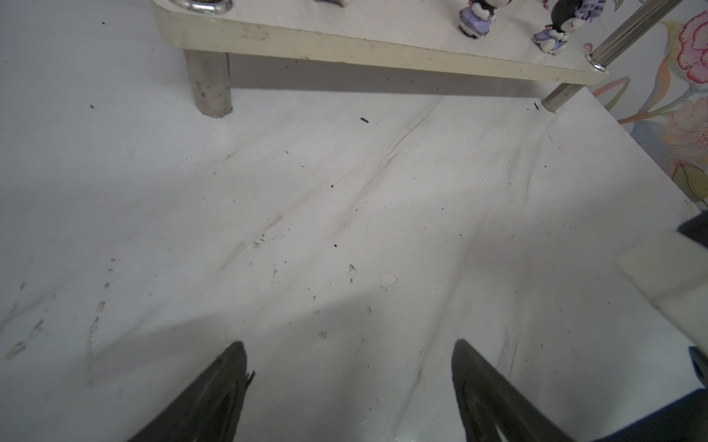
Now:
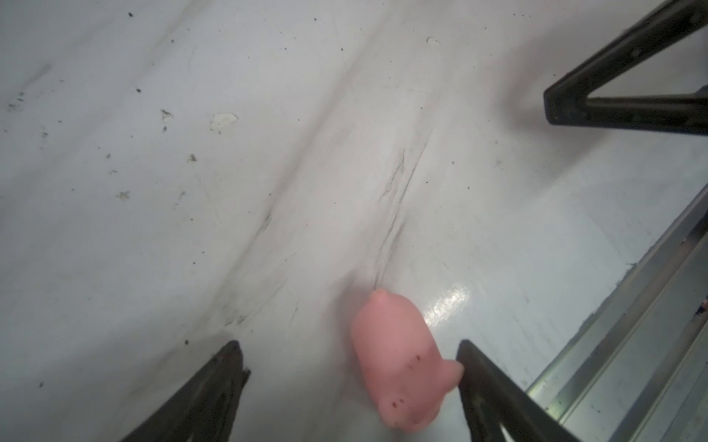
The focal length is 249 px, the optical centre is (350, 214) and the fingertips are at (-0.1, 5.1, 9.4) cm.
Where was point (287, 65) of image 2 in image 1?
[427, 242]
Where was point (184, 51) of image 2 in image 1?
[363, 219]
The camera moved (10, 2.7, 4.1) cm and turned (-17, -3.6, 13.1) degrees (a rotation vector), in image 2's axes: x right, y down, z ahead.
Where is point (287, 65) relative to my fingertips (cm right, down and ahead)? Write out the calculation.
Match in image 1: (427, 242)
Lens distortion: small
Corrected for the turn = (427, 242) rotated by (17, 3.6, -13.1) degrees = (442, 147)
Disparity in x = 442 - 287 = 155 px
Pixels from centre = 442 - 350 = 92 px
Depth = (focal length × move right - pixels from centre × move ahead) / disparity = (249 × 10 - 92 × 4.1) / 155 = (2490 - 377.2) / 155 = 2112.8 / 155 = 13.6 cm
Right of the camera ≈ -3.5 cm
Down from the camera ≈ -7.6 cm
Offset = (right, down, depth) - fingertips = (-3.5, -7.6, 13.6) - (-0.1, 5.1, 9.4) = (-3.4, -12.7, 4.2) cm
Between the fingers? no
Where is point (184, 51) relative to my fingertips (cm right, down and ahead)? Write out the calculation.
Match in image 1: (363, 219)
Lens distortion: small
Corrected for the turn = (363, 219) rotated by (17, 3.6, -13.1) degrees = (372, 139)
Disparity in x = 372 - 184 = 188 px
Pixels from centre = 372 - 350 = 22 px
Depth = (focal length × move right - pixels from centre × move ahead) / disparity = (249 × 10 - 22 × 4.1) / 188 = (2490 - 90.2) / 188 = 2399.8 / 188 = 12.8 cm
Right of the camera ≈ -8.6 cm
Down from the camera ≈ -7.9 cm
Offset = (right, down, depth) - fingertips = (-8.6, -7.9, 12.8) - (-0.1, 5.1, 9.4) = (-8.5, -13.0, 3.4) cm
Between the fingers? no
